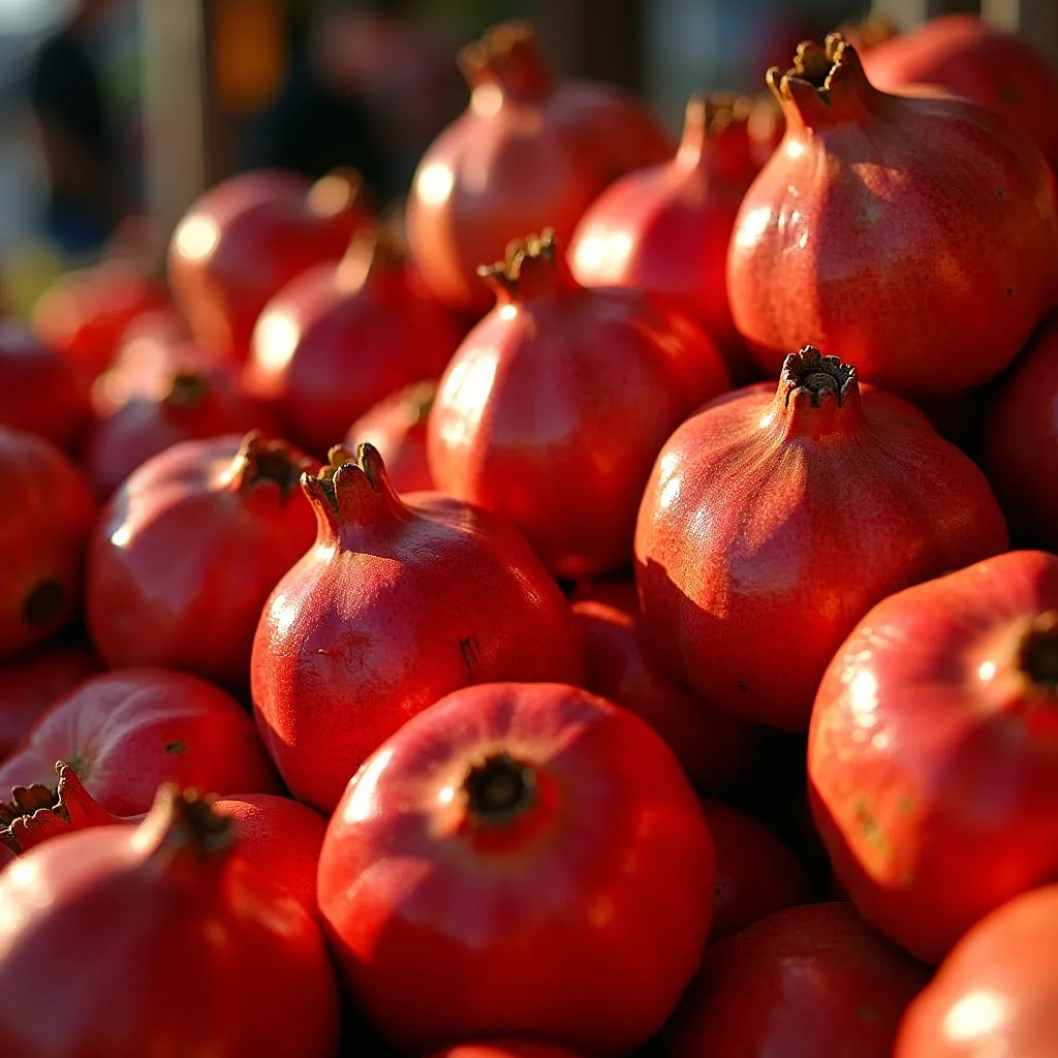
> Can the hand, opened 0.1 m, get around the deep red pomegranate near (x=795, y=530)? (yes/no)
yes
